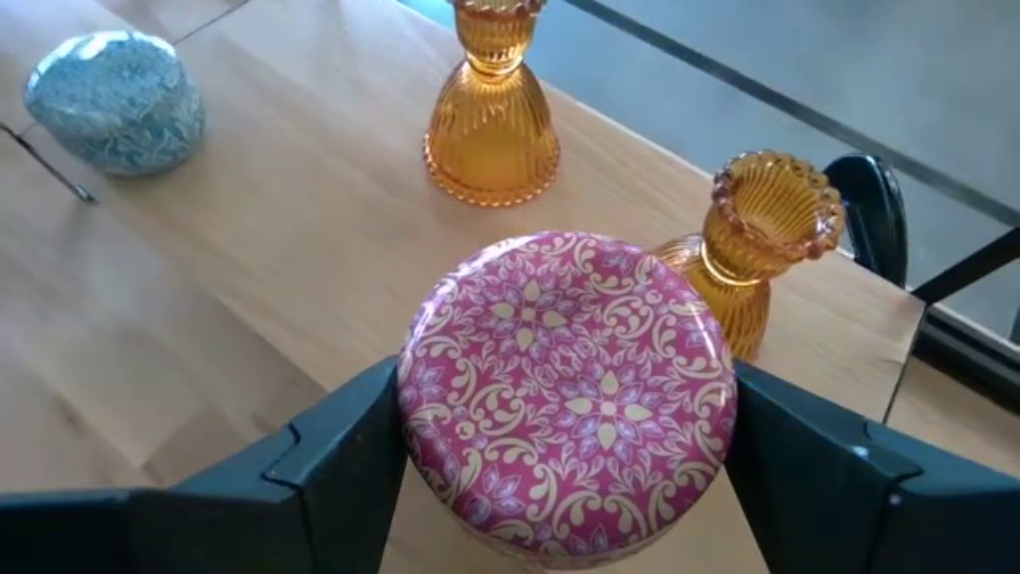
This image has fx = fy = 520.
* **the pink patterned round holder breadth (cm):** 5.7
